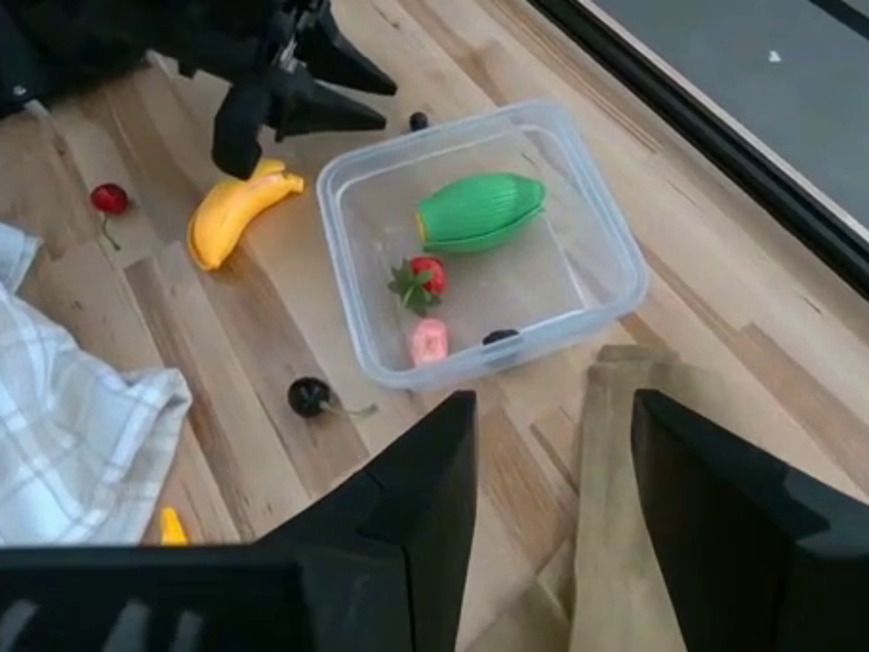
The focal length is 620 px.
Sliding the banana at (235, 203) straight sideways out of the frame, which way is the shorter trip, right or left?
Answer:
Left.
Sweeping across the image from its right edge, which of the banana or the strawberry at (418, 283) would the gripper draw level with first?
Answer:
The strawberry.
